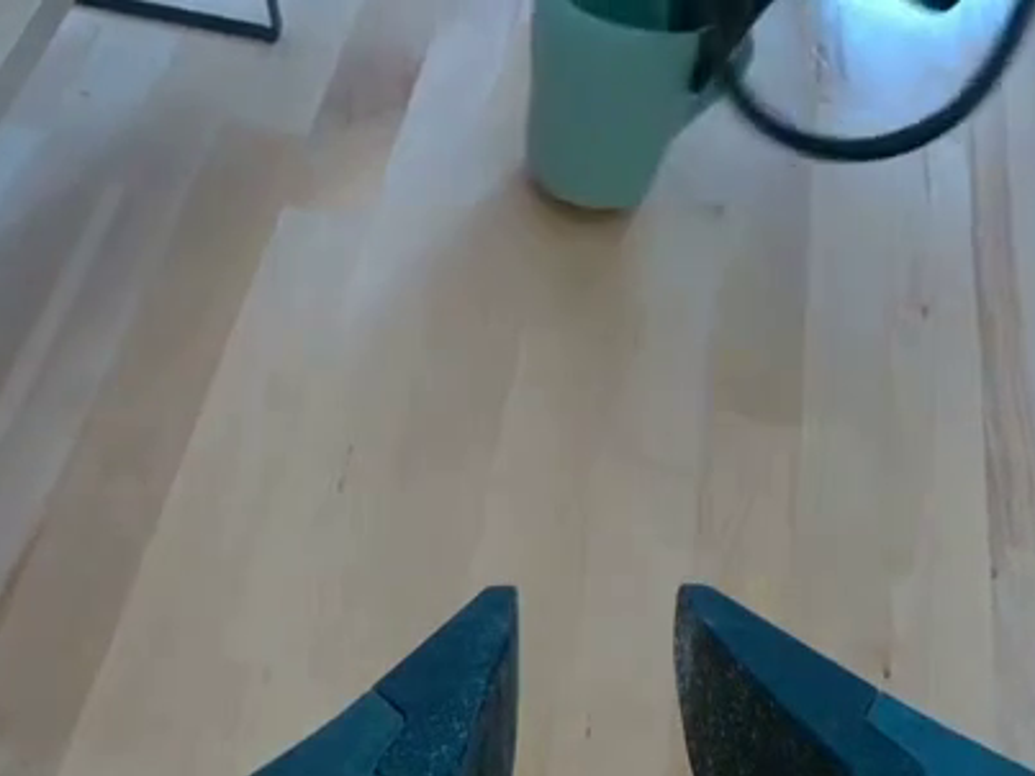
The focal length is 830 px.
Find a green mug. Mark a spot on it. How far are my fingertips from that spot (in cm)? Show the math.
Where the fingertips would meet: pixel (593, 617), depth ≈ 11.0 cm
Green mug: pixel (620, 98), depth ≈ 38.1 cm
Forward = object depth − fingertip depth = 38.1 − 11.0 = 27.1 cm
Right of the fingertips ≈ 3.8 cm
Down from the fingertips ≈ -19.1 cm
Total distance = √(forward² + right² + down²) = √(27.1² + 3.8² + (-19.1)²) = 33.4 cm
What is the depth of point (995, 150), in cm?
50.0
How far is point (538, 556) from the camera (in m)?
0.374
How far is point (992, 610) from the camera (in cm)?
38.0
